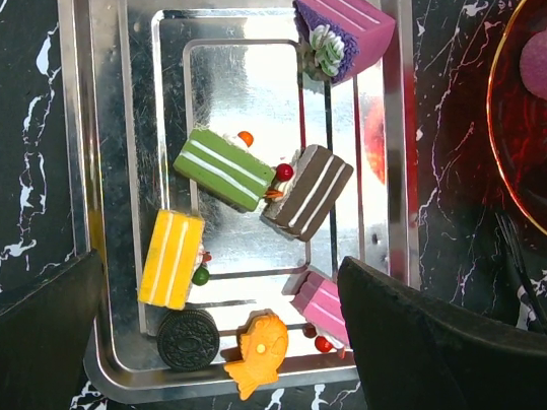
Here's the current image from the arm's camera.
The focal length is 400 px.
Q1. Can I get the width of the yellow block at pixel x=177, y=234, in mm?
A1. 32mm

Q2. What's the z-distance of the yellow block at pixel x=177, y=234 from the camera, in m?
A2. 0.263m

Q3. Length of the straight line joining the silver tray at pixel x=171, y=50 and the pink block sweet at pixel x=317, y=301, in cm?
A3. 21.0cm

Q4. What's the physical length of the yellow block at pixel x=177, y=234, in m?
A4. 0.063m

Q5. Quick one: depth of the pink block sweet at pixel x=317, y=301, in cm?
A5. 28.0cm

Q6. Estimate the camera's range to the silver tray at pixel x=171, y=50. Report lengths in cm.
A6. 29.0cm

